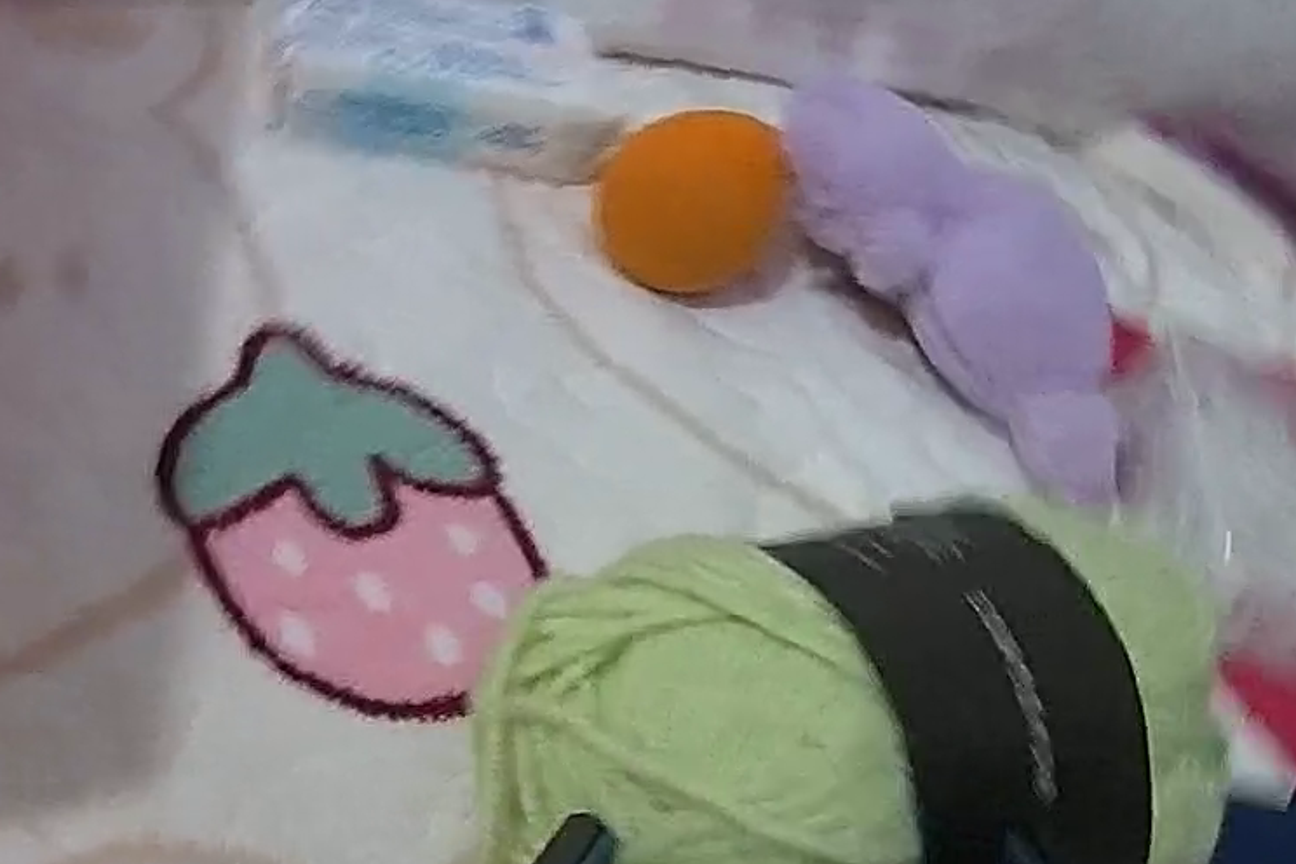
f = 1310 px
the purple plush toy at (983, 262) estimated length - 10.7 centimetres
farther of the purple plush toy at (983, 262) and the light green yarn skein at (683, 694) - the purple plush toy
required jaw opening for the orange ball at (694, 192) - 4.2 centimetres
